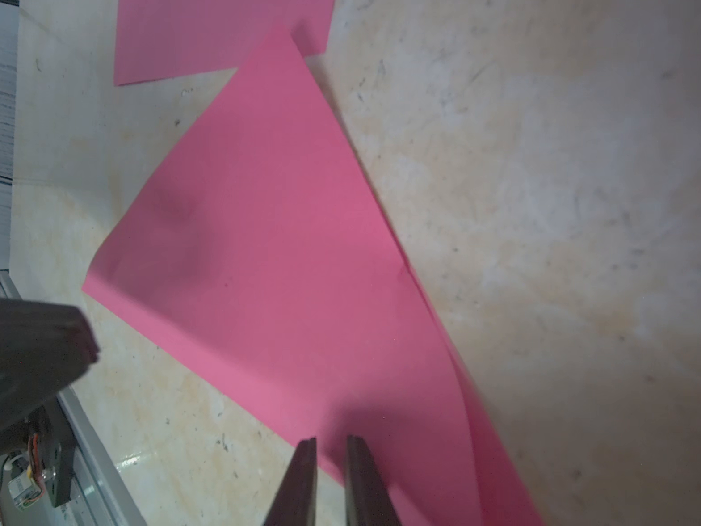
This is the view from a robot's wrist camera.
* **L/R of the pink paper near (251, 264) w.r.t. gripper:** left
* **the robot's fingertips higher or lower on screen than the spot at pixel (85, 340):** lower
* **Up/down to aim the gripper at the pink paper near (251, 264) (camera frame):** up
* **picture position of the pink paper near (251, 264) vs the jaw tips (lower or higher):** higher
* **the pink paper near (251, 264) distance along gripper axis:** 4.0cm
